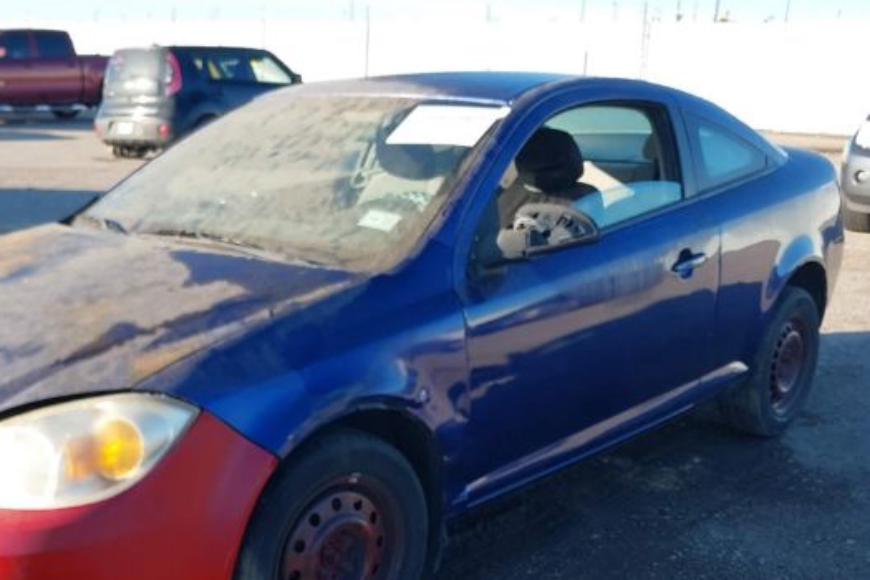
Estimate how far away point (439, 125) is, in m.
3.78
